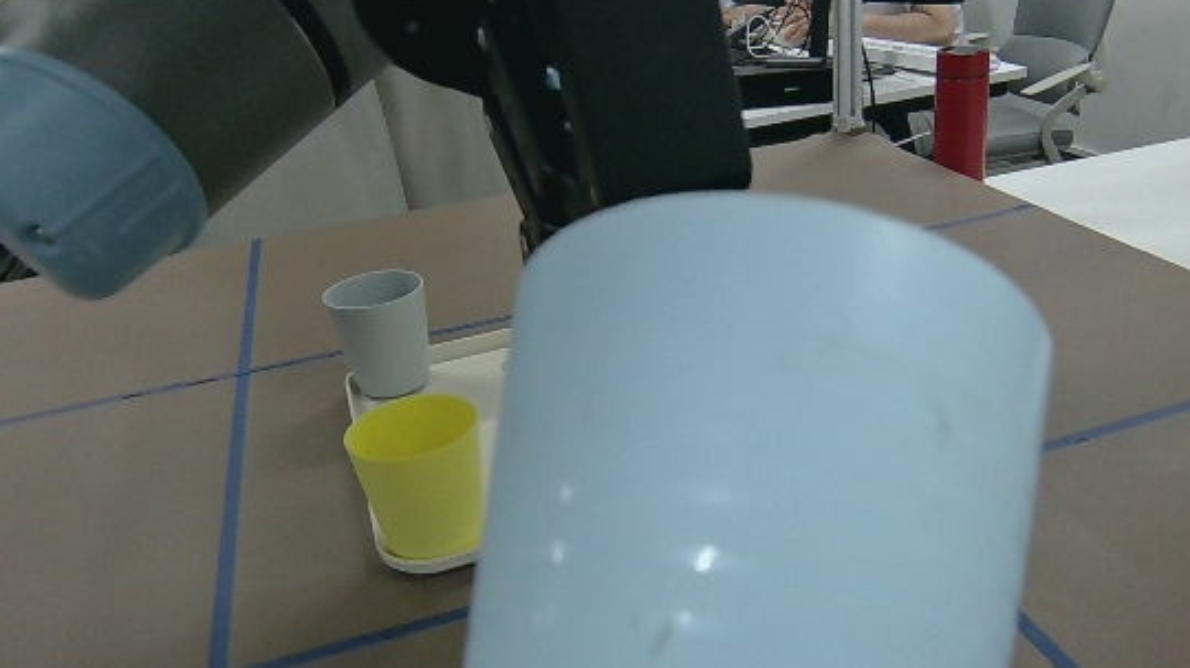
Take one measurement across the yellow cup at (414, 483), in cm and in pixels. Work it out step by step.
Real size ~ 9.7 cm
Edge pixels: (408, 398), (421, 558)
Apparent size = sqrt((421 - 408)**2 + (558 - 398)**2) = 161 px
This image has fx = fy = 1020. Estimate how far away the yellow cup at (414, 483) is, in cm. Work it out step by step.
Distance = focal length * real size / apparent size = 1020 * 9.7 / 161 = 61.5 cm
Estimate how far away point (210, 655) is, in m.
0.554
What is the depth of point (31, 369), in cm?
92.7
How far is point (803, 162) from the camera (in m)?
1.313
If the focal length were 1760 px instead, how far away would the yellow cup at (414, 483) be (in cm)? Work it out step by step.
Distance = focal length * real size / apparent size = 1760 * 9.7 / 161 = 106.0 cm
